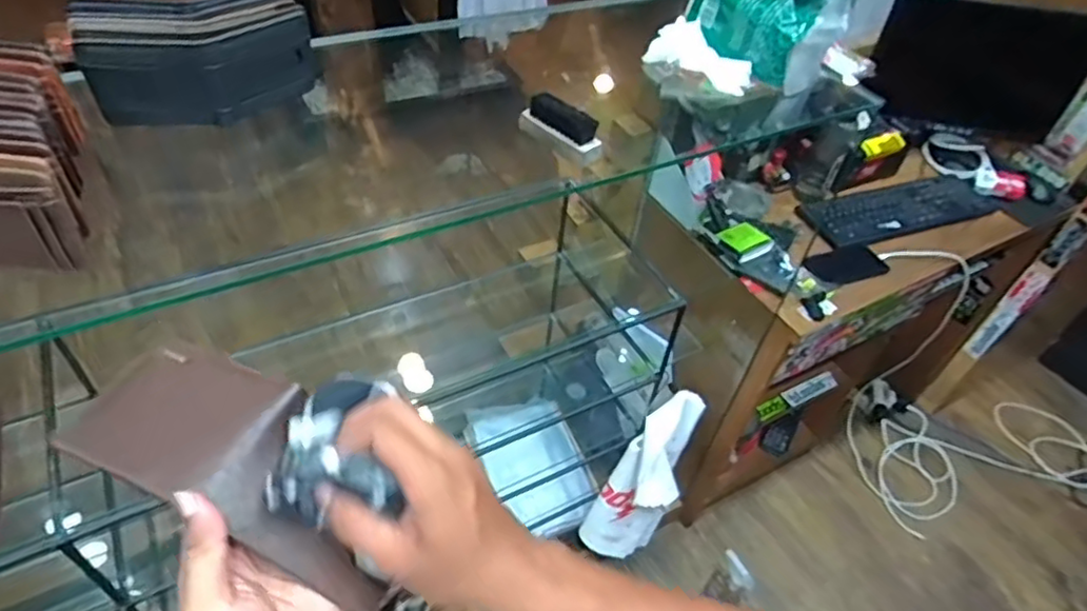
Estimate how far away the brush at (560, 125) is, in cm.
71.1
